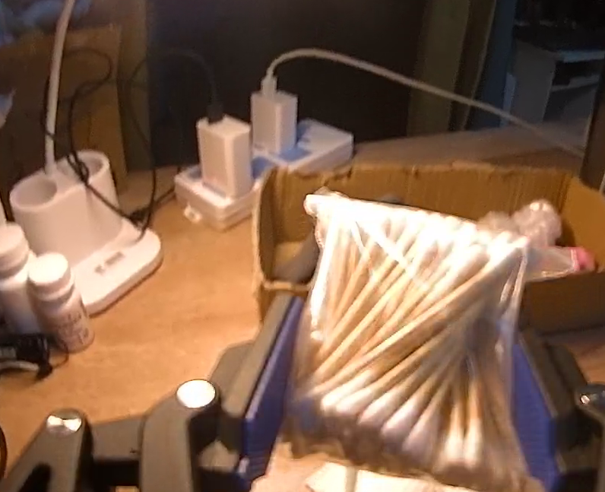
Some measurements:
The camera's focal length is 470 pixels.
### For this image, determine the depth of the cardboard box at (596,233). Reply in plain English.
Judging by eye, the cardboard box at (596,233) is 31.8cm from the camera.

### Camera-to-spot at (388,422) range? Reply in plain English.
Judging by eye, the spot at (388,422) is 9.9cm from the camera.

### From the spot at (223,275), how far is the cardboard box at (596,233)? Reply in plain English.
The cardboard box at (596,233) lies at a distance from the spot at (223,275) of about 29.7cm.

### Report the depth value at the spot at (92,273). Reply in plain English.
The spot at (92,273) sits 33.2cm from the camera.

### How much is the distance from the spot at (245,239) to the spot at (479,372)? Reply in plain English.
Between the spot at (245,239) and the spot at (479,372), the distance is 30.7cm.

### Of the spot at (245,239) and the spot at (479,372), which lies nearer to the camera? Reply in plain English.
Out of the spot at (245,239) and the spot at (479,372), closest to the camera is the spot at (479,372).

